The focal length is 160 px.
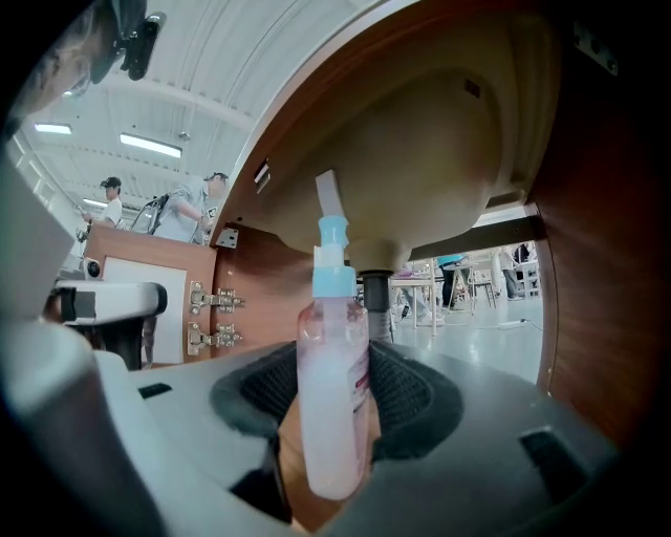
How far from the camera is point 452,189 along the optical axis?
113mm

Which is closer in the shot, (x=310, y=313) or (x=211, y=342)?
(x=310, y=313)

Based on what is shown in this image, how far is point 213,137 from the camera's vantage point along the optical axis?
1674mm

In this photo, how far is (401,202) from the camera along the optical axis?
13.8 cm

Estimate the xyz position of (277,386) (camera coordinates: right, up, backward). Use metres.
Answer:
(-0.031, -0.066, -0.071)

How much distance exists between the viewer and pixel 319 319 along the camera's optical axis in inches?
3.28

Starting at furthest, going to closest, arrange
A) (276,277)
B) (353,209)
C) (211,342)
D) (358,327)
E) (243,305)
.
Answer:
(276,277), (243,305), (211,342), (353,209), (358,327)

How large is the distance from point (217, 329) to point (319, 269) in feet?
1.05

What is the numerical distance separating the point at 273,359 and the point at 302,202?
0.571 feet

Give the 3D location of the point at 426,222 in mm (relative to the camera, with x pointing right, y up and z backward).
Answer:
(101, 47, -157)

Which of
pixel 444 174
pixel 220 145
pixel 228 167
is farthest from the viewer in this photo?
pixel 228 167

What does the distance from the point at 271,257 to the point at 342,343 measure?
358 mm

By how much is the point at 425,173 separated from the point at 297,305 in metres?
0.41

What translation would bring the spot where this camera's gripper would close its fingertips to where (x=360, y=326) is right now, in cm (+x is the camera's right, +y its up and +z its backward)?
(2.2, 1.8, 2.1)

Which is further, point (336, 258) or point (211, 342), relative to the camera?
point (211, 342)

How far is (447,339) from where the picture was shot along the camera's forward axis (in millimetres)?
839

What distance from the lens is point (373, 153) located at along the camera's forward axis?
0.12m

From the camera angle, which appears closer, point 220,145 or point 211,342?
point 211,342

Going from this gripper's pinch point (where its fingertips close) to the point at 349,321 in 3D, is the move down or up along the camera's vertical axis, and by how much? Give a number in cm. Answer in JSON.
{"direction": "up", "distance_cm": 2.2}

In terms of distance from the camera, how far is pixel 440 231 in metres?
0.17

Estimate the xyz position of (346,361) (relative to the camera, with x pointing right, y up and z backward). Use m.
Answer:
(0.007, -0.052, -0.078)

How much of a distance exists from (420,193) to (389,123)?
6.5 centimetres

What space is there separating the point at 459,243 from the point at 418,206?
0.741 feet

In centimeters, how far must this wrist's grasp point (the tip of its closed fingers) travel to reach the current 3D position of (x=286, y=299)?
32.3

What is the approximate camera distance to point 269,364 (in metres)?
0.07

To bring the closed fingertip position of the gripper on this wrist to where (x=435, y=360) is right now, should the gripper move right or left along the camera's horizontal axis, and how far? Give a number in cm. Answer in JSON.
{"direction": "right", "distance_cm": 5.9}

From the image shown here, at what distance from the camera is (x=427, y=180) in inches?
4.48
